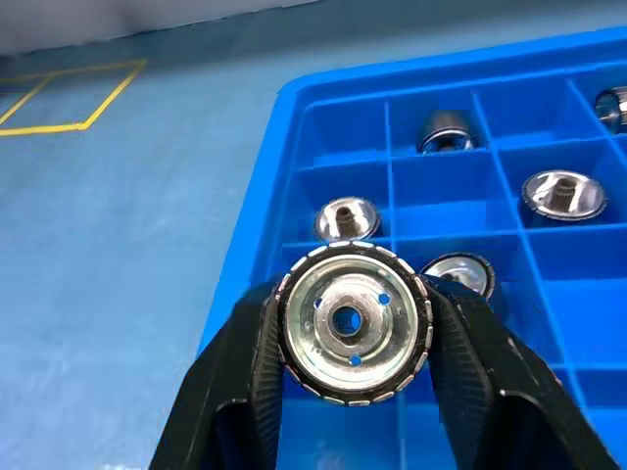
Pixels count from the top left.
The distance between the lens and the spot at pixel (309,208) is 21.8 centimeters.
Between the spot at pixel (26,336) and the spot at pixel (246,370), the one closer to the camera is the spot at pixel (246,370).
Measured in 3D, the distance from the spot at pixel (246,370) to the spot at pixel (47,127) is 45.1 centimeters.
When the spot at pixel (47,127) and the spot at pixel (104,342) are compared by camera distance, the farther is the spot at pixel (47,127).
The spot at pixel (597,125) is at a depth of 18.6 centimeters.
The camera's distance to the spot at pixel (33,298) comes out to 24.5 centimeters.
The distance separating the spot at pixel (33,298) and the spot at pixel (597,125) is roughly 33.7 centimeters.
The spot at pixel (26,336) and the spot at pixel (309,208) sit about 18.3 centimeters from each other.
